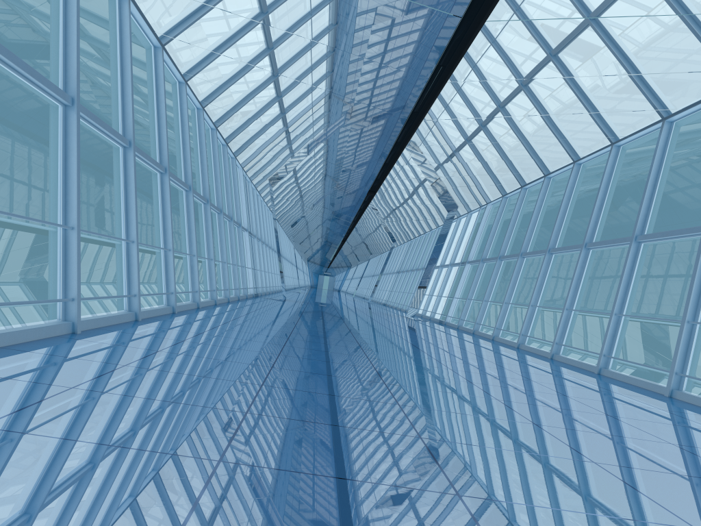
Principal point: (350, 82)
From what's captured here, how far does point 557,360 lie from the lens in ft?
35.9

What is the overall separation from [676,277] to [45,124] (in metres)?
36.3

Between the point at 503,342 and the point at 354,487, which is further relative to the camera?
the point at 503,342

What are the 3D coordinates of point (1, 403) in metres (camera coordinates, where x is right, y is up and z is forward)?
(-1.70, -1.56, 2.81)

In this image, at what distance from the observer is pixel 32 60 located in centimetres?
3590

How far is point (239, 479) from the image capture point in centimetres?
224

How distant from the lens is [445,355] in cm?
863

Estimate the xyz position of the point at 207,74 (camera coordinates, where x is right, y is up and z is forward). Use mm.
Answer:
(-2852, 145, 11526)

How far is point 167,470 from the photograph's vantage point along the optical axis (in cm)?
222

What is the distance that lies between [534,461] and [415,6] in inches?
165

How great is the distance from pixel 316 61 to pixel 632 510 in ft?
22.4

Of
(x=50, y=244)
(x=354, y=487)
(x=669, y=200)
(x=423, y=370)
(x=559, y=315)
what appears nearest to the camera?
(x=354, y=487)

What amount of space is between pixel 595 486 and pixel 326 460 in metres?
1.36

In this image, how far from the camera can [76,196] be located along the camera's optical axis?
587 cm

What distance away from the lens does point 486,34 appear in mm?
6426

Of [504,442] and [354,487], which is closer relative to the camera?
[354,487]

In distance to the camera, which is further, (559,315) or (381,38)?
(559,315)

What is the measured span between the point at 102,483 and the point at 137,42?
3463 cm

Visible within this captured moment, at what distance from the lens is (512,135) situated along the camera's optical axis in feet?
37.2

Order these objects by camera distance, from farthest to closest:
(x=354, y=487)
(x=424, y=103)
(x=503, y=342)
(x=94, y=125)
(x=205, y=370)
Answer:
1. (x=503, y=342)
2. (x=424, y=103)
3. (x=94, y=125)
4. (x=205, y=370)
5. (x=354, y=487)

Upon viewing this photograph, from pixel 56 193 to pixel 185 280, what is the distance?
35.5 ft

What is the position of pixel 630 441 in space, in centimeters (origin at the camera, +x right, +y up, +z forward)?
(199, -255, 412)

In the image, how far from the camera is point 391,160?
13701 mm
